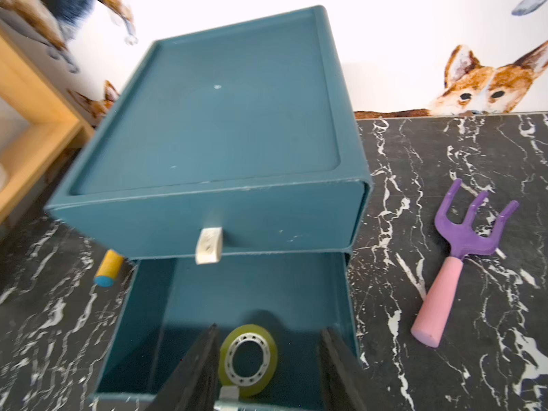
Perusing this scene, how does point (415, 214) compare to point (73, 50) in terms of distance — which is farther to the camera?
point (73, 50)

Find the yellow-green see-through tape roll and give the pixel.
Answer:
(268, 351)

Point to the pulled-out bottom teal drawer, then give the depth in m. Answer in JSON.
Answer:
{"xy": [149, 320], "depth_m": 0.223}

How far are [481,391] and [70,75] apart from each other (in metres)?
0.88

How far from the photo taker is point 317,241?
0.16m

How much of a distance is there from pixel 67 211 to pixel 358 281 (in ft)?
0.99

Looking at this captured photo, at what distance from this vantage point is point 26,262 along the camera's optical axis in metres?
0.41

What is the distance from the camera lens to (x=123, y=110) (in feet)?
0.64

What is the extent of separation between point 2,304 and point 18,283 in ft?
0.11

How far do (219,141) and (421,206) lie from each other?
1.046 feet

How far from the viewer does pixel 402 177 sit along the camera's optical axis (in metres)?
0.38

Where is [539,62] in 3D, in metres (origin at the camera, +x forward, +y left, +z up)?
(0.377, -0.420, 0.211)

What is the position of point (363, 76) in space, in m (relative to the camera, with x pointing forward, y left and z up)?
(0.435, -0.166, 0.224)

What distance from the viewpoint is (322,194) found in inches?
4.68

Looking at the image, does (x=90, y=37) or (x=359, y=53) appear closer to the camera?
(x=359, y=53)

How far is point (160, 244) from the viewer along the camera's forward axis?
6.72 inches

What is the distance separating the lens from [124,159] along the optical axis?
0.16 metres

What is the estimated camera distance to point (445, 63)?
15.62 inches

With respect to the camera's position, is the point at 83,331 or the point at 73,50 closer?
the point at 83,331
